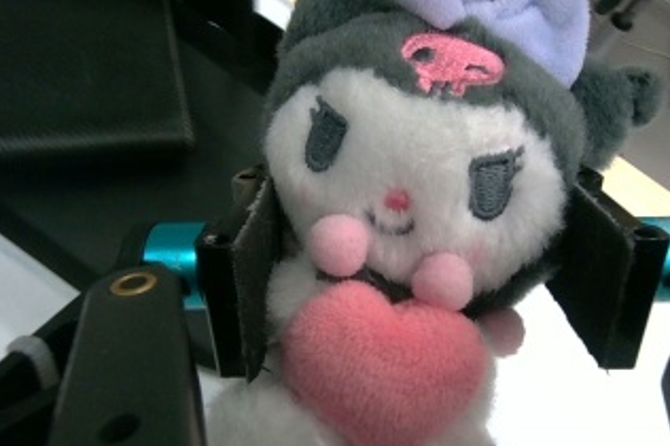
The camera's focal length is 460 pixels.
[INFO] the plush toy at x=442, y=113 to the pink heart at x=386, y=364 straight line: 4.4 centimeters
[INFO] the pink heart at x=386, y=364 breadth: 3.2 centimeters
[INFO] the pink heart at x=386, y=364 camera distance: 7.6 centimeters
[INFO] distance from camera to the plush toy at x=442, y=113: 8.2 centimeters
